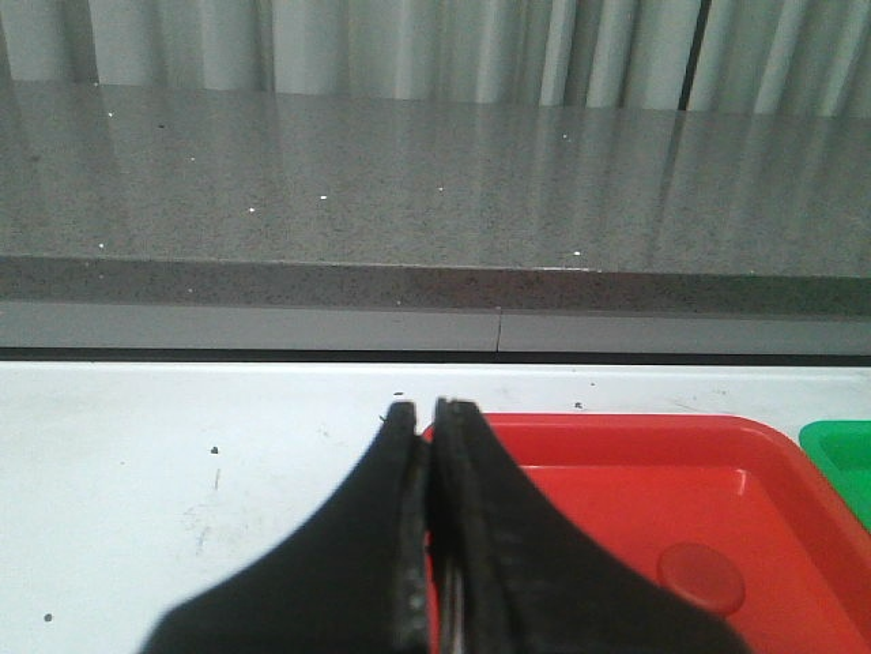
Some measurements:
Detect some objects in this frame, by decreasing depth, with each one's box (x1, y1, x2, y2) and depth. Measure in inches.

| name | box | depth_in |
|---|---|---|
| red plastic tray | [487, 414, 871, 654] | 18.2 |
| red round lid | [657, 542, 744, 616] | 12.0 |

